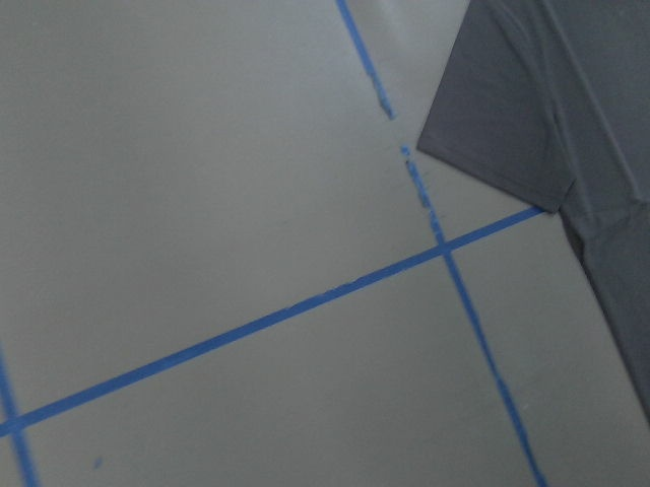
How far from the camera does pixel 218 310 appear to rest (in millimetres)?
422

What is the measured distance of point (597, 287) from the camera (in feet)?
1.665

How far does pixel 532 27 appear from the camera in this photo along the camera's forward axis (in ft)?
1.822

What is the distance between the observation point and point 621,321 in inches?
19.94

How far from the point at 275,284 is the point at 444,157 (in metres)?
0.223

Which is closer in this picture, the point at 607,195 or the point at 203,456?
the point at 203,456

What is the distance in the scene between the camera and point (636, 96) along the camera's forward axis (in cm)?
56.9

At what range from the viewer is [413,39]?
1.704ft

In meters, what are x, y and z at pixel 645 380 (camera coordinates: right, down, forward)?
(0.340, 0.143, 0.499)

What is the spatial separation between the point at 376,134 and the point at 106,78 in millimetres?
265

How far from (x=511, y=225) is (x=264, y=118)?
0.280 m

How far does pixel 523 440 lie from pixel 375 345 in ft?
0.574

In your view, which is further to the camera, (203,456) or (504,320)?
(504,320)

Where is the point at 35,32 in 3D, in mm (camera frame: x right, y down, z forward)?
(-269, -198, 434)

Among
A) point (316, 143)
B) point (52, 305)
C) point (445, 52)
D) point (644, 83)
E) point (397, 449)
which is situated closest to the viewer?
point (52, 305)

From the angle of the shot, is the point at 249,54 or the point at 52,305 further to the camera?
the point at 249,54

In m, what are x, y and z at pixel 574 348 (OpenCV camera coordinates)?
(0.258, 0.106, 0.489)

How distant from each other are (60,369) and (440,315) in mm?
341

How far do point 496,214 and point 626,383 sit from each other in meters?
0.223

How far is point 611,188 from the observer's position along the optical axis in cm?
53.5

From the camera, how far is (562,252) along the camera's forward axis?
19.97 inches

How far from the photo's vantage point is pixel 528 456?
0.457 metres

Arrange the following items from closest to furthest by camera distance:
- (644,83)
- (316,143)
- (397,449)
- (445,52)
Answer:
(397,449) → (316,143) → (445,52) → (644,83)
